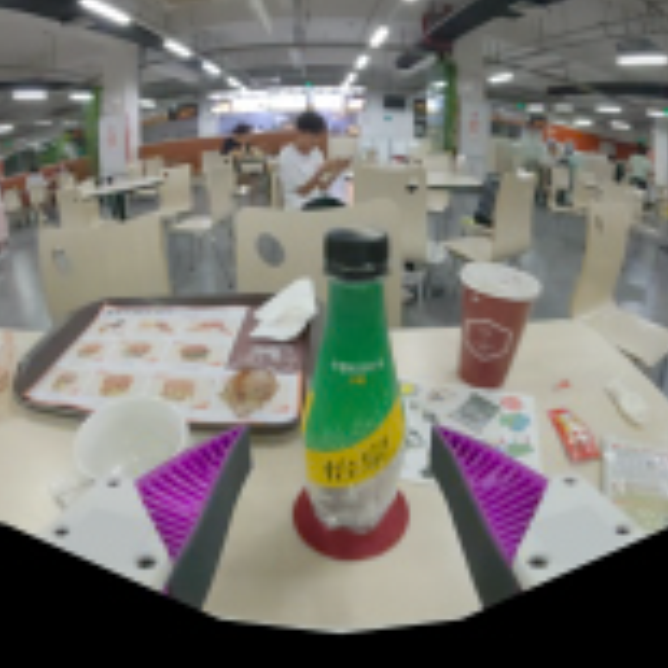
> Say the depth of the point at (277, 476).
Approximately 30.6 centimetres
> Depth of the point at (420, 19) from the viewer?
Approximately 447.1 centimetres
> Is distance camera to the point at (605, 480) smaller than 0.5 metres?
Yes
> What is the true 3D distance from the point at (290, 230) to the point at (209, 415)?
Approximately 44.0 centimetres
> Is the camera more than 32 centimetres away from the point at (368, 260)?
No
